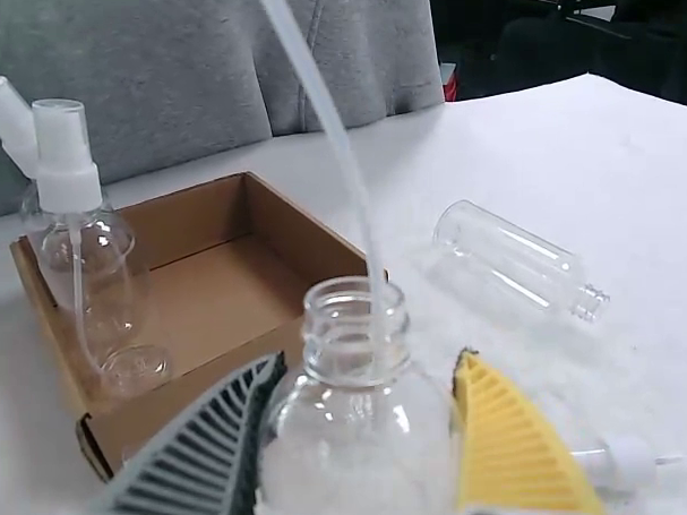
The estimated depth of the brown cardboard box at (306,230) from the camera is 31.7 cm.
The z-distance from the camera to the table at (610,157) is 48.3 cm.
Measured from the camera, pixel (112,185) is 42.6 cm away.
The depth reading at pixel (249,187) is 35.8 cm.
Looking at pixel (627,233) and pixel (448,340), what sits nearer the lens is pixel (448,340).
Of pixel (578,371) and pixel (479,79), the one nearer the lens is pixel (578,371).
